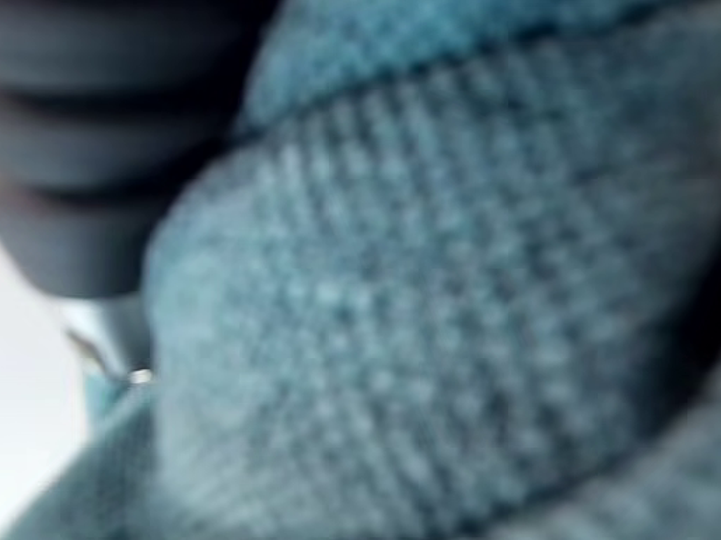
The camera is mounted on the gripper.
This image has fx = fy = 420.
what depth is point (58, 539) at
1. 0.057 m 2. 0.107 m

1

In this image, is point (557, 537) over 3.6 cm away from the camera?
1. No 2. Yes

2

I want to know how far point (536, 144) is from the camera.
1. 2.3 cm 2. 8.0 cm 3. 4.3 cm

3

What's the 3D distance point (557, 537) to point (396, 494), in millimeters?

26 mm

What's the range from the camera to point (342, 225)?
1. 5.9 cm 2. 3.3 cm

1

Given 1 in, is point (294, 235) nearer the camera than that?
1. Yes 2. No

2

